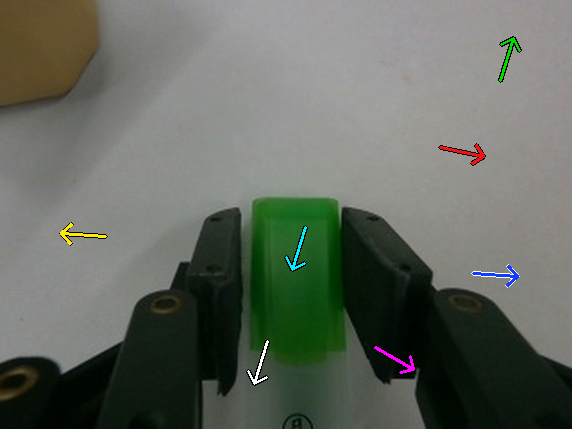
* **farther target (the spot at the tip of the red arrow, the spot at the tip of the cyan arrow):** spot at the tip of the red arrow
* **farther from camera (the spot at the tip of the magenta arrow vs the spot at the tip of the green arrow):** spot at the tip of the green arrow
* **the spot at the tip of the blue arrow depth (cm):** 12
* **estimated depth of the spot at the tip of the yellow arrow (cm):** 11
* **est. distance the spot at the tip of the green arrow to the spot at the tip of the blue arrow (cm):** 9
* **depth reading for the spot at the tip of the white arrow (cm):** 9
